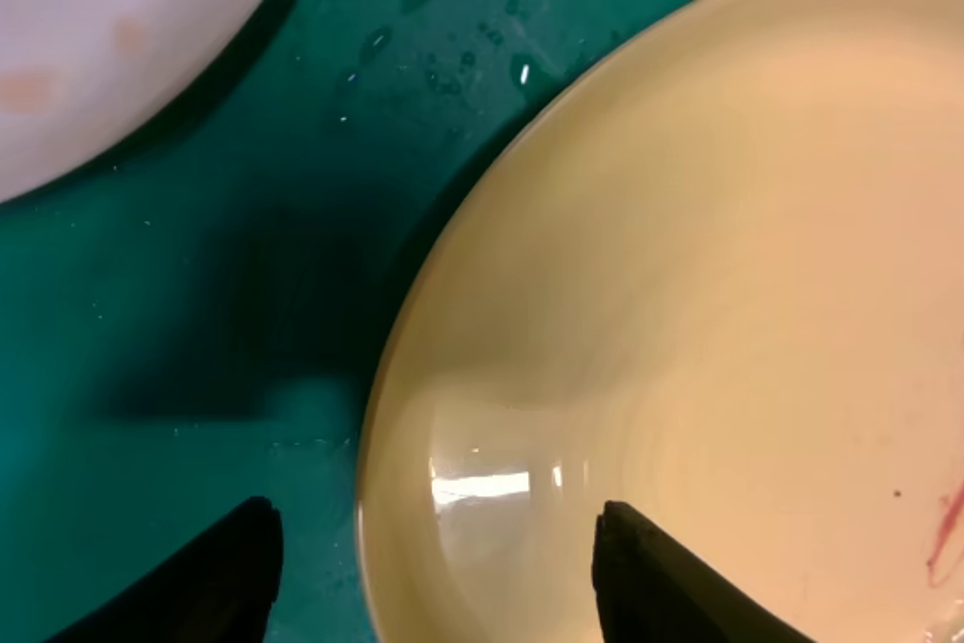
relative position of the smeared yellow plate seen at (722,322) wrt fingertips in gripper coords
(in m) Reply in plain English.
It's 0.059 m to the right, 0.021 m up and 0.035 m forward.

